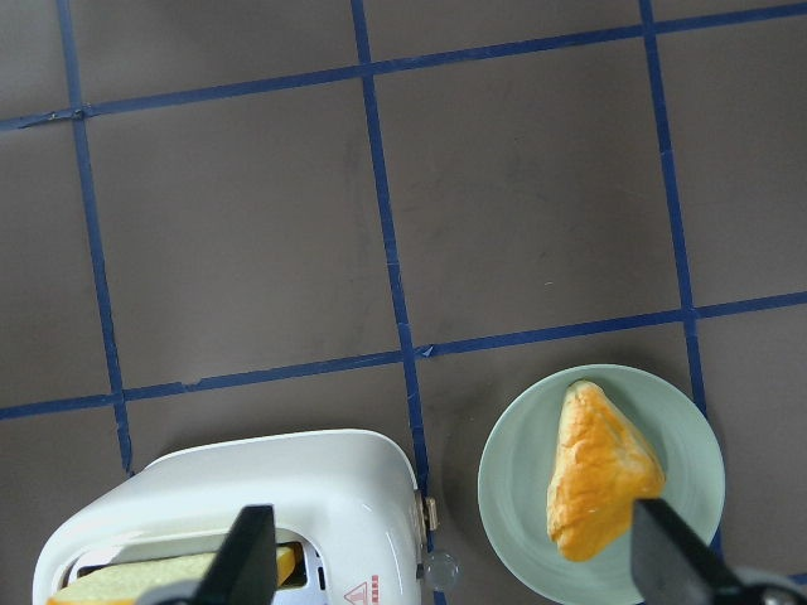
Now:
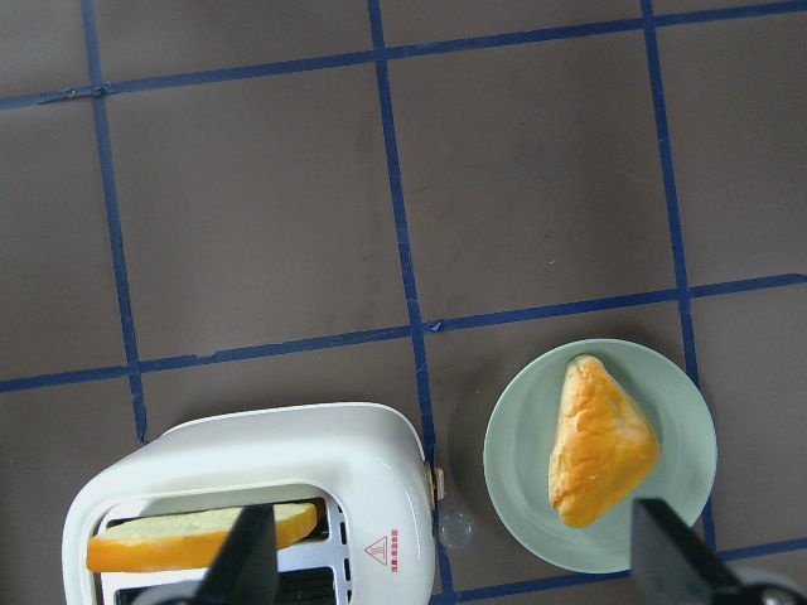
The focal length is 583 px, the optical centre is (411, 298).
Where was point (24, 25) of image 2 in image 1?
[3, 48]
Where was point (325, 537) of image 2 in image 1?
[303, 583]
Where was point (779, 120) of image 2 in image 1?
[789, 130]
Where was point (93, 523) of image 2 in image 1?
[64, 570]
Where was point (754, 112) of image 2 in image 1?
[762, 122]
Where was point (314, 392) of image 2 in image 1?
[302, 420]
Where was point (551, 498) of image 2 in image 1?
[549, 531]
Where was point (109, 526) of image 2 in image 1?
[79, 574]
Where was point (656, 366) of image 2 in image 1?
[659, 391]
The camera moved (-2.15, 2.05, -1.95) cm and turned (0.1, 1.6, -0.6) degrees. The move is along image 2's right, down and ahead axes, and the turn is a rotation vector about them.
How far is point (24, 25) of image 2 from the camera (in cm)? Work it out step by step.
Same point in image 1: (3, 48)
Lens distortion: small
Without the rotation = (3, 48) rotated by (-0.1, -1.6, 0.6) degrees = (-19, 40)
Shift in x = -19 - 24 = -43 px
Pixels from centre = -19 - 411 = -430 px
Depth = (focal length * move right - pixels from centre * move ahead) / shift = (583 * (-2.15) - (-430) * (-1.95)) / (-43) = (-1253.45 - 838.5) / (-43) = -2091.95 / (-43) = 48.6 cm
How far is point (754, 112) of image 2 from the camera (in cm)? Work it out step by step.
Same point in image 1: (762, 122)
Lens distortion: small
Without the rotation = (762, 122) rotated by (-0.1, -1.6, 0.6) degrees = (742, 129)
Shift in y = 129 - 112 = 17 px
Pixels from centre = 129 - 298 = -169 px
Depth = (focal length * move down - pixels from centre * move ahead) / shift = (583 * 2.05 - (-169) * (-1.95)) / 17 = (1195.15 - 329.55) / 17 = 865.6 / 17 = 50.9 cm
